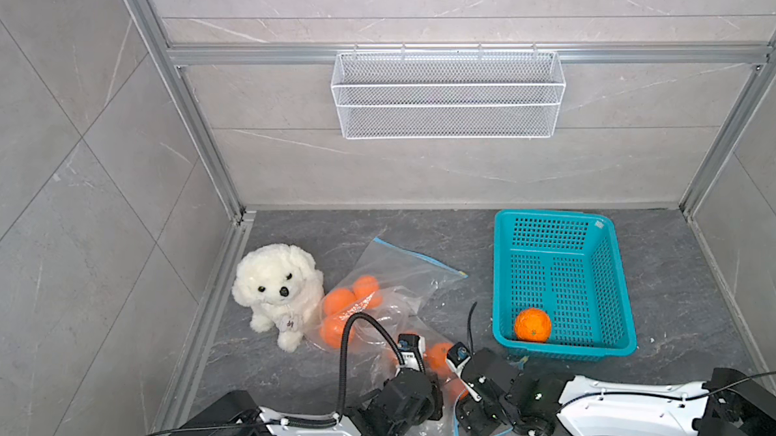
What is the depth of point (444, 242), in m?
1.162
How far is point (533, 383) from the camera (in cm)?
68.5
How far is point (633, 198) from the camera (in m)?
1.254
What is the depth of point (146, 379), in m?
0.907
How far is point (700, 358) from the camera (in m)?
0.963
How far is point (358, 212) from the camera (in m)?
1.231
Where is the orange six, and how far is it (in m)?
(363, 286), 1.005 m
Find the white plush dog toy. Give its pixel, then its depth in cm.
(283, 285), 86.2 cm
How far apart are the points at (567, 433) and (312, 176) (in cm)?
86.4
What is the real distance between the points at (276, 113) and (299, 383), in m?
0.583
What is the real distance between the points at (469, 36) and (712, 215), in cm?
76.7
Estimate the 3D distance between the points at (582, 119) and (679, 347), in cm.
53.0
